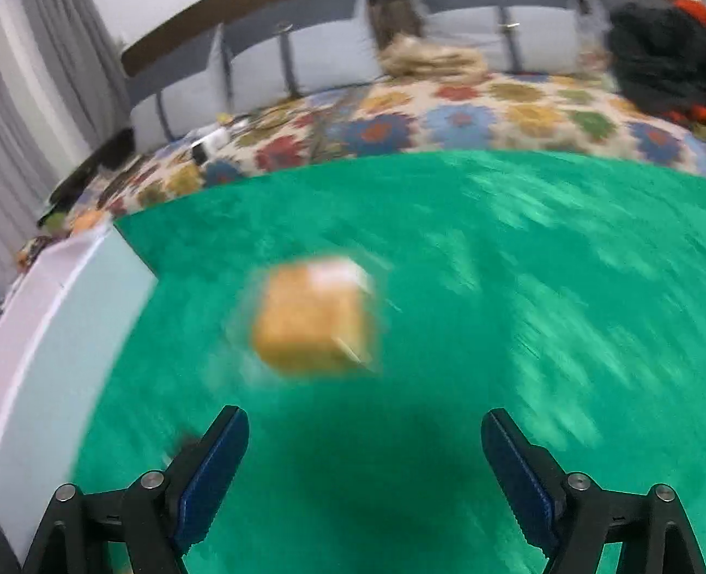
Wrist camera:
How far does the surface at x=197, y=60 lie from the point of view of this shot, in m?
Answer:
The depth is 1.024 m.
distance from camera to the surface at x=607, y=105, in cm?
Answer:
The depth is 58.7 cm.
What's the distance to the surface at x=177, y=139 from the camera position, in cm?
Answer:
The depth is 118.7 cm.
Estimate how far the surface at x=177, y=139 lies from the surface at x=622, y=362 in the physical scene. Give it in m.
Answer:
approx 1.533 m
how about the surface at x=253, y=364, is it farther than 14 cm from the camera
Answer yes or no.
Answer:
Yes
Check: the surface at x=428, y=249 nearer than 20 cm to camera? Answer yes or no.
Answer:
No
